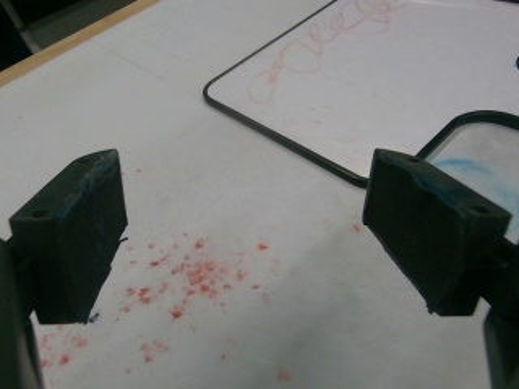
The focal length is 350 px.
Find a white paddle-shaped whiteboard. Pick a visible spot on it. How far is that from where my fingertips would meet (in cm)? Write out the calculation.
Where the fingertips would meet: at (242, 179), depth: about 10.8 cm
White paddle-shaped whiteboard: at (354, 86), depth: about 22.9 cm
Forward = object depth - fingertip depth = 22.9 - 10.8 = 12.1 cm
Right of the fingertips: about 7.8 cm
Down from the fingertips: about -6.6 cm
Straight-line distance = sqrt(forward^2 + right^2 + down^2) = sqrt(12.1^2 + 7.8^2 + (-6.6)^2) = 15.8 cm
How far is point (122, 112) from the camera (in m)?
0.276
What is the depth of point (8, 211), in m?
0.228
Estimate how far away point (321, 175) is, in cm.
19.0
